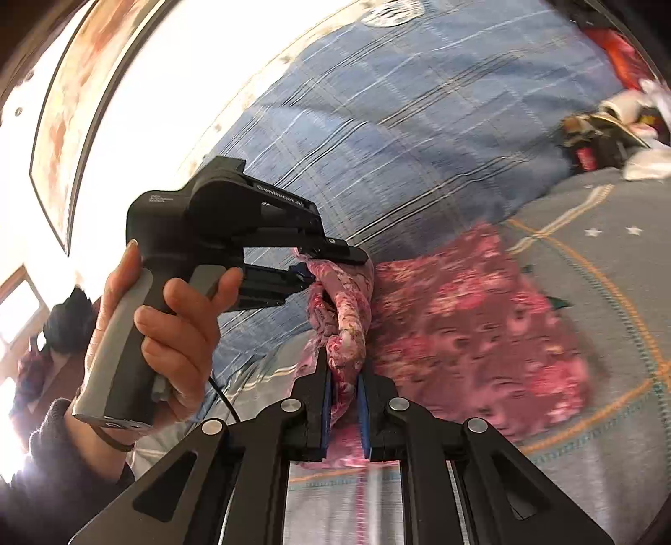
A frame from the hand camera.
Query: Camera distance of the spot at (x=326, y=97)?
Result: 33.0 cm
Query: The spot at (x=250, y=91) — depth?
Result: 50.2 cm
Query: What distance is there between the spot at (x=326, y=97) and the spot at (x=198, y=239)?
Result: 34.1 cm
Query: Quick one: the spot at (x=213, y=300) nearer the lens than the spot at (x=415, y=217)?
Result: Yes
